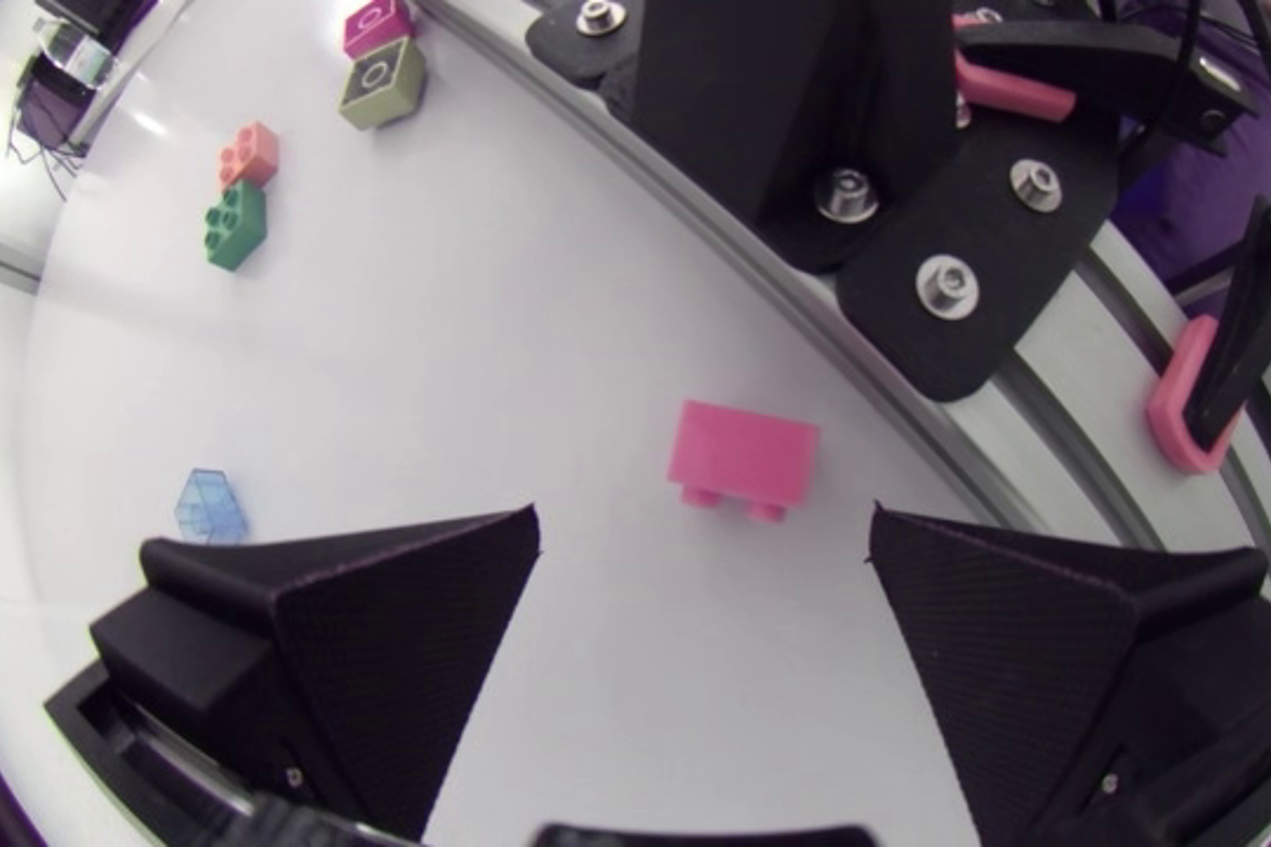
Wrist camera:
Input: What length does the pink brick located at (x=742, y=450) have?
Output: My estimate is 3.2 centimetres.
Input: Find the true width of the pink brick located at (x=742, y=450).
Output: That'd be about 2.0 centimetres.
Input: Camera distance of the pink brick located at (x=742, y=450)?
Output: Close to 11.9 centimetres.
